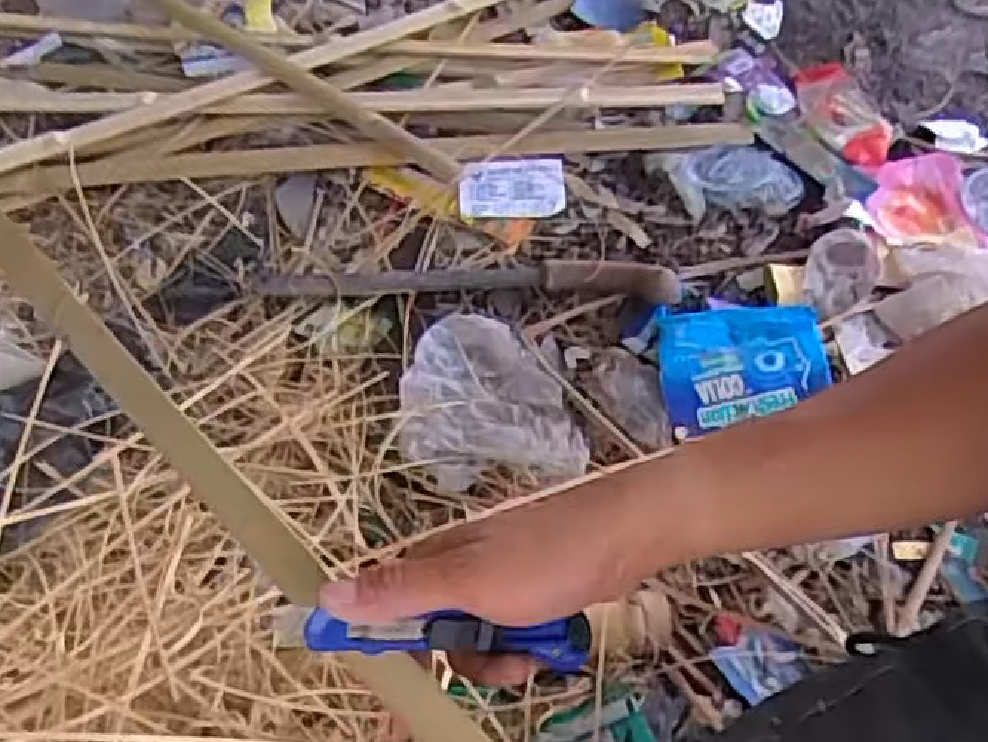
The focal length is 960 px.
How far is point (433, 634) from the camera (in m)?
0.421
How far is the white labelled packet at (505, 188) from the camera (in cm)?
99.4
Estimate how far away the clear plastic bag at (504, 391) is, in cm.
83.7
